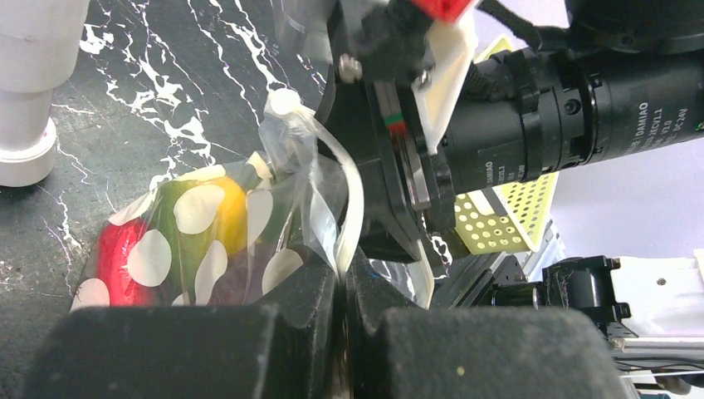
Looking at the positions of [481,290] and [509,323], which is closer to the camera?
[509,323]

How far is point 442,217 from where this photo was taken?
165 millimetres

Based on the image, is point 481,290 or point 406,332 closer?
point 406,332

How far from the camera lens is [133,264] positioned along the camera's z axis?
18.4 centimetres

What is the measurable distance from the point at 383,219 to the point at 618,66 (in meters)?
0.10

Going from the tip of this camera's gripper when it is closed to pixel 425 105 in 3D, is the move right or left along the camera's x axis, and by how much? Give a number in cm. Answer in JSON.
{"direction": "right", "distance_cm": 2.9}

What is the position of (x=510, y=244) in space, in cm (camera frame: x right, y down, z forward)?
(19.3, 4.9, 41.7)

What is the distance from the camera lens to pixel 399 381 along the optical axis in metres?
0.03

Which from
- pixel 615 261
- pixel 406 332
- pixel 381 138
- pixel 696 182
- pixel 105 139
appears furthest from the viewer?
pixel 696 182

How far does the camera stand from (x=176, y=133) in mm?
262

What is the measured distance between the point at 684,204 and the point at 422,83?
0.65m

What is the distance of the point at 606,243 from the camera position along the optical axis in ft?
2.03

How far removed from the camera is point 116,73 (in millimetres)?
247

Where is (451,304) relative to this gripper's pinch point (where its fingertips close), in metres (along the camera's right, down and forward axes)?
(0.125, 0.100, 0.266)

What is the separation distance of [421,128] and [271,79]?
0.810 feet

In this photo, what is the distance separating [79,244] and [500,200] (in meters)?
0.37

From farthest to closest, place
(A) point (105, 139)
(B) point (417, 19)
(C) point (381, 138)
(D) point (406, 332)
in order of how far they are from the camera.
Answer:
(A) point (105, 139) → (C) point (381, 138) → (B) point (417, 19) → (D) point (406, 332)

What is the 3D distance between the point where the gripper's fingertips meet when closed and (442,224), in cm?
5.4

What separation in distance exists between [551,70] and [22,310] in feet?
0.90

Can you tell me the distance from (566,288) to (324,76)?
34.1 cm

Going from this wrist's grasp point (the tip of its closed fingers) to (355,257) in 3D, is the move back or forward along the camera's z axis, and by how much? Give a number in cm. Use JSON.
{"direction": "back", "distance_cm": 3.2}

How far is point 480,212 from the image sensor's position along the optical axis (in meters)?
0.42

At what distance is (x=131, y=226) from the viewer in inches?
7.56

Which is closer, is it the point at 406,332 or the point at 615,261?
the point at 406,332

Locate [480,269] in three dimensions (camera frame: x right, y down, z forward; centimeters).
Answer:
(17.8, 8.8, 47.3)

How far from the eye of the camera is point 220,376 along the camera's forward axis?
0.03 meters

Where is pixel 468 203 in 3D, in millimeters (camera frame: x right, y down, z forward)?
(144, 0, 418)
